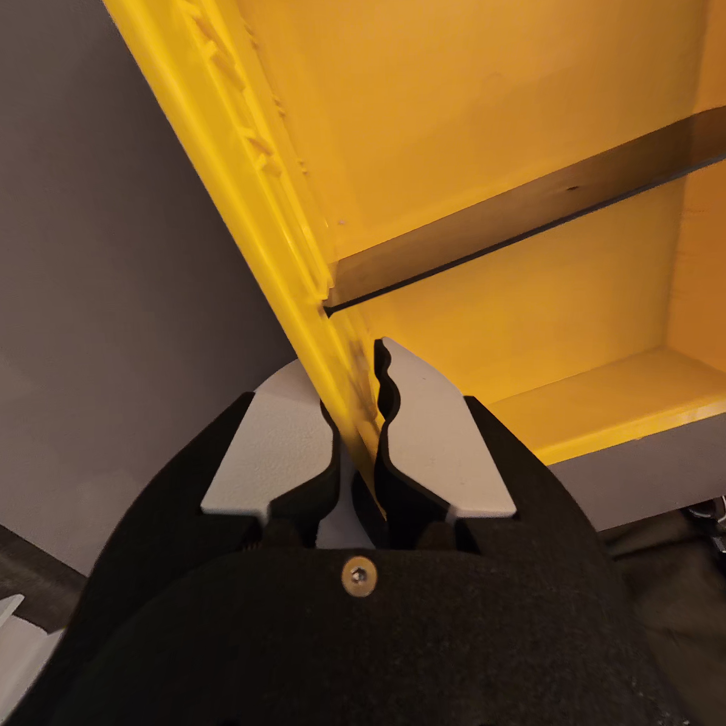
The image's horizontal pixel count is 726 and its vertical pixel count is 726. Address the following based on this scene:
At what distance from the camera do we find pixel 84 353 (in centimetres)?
18.2

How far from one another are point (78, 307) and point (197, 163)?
0.542ft

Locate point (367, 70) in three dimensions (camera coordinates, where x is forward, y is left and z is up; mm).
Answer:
(129, -2, 124)

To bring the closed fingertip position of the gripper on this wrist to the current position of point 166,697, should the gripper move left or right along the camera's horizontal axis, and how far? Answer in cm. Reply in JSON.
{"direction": "left", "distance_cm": 2.3}

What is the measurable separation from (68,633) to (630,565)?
1.516 feet

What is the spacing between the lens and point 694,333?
18.1 cm

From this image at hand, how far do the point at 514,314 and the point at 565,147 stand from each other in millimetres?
84

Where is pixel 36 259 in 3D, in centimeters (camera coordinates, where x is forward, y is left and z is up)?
(15.7, 16.8, 5.3)

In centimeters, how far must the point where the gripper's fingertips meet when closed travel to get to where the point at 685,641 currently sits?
41.3

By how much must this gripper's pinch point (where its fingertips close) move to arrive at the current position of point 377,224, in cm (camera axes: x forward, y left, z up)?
(1.3, -0.8, 6.3)

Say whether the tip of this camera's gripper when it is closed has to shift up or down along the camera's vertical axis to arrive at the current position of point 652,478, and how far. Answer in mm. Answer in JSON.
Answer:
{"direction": "down", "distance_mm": 112}

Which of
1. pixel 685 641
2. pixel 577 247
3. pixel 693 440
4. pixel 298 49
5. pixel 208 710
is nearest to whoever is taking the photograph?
pixel 208 710

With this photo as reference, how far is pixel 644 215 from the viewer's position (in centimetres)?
16.4

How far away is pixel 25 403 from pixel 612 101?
0.366 meters

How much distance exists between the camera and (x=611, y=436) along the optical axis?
0.581ft

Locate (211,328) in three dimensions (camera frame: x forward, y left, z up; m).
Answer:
(0.181, 0.090, 0.021)

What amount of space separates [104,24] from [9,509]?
322 millimetres

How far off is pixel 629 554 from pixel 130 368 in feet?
1.634

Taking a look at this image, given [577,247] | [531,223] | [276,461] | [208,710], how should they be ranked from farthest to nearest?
[577,247], [531,223], [276,461], [208,710]

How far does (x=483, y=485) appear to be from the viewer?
68 millimetres

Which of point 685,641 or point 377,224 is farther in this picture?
point 685,641

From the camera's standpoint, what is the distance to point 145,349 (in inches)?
7.23

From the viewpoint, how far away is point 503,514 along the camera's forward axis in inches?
2.48

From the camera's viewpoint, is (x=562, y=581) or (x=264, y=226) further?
(x=264, y=226)

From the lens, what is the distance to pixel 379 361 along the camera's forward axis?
121 mm

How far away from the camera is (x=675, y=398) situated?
0.175m

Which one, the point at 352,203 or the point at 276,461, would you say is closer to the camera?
the point at 276,461
